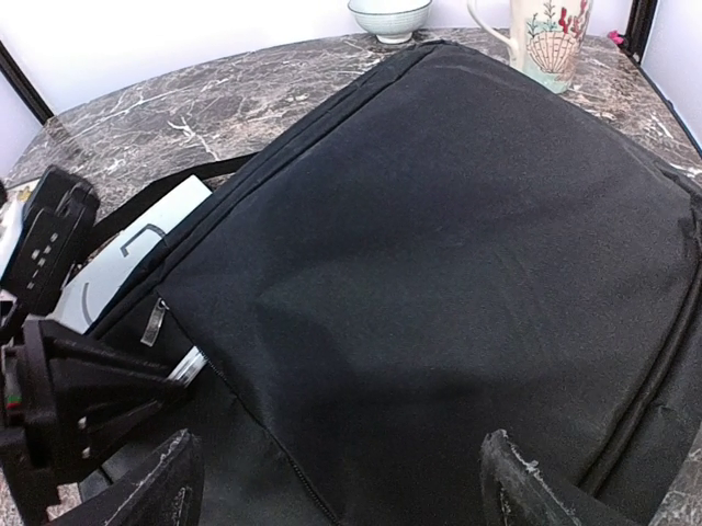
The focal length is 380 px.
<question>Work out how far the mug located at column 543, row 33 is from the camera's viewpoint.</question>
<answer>11.1in.</answer>
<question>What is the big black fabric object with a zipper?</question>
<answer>A black bag</answer>
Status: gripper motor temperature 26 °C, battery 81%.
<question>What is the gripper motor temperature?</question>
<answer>26 °C</answer>
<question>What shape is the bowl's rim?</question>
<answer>The bowl's rim is round.</answer>
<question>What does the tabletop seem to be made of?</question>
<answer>It seems to be made of marble or a marble-like stone.</answer>
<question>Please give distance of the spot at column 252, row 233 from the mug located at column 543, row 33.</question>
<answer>13.1in.</answer>
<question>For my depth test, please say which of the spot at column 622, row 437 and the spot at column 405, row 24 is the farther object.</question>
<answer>The spot at column 405, row 24.</answer>
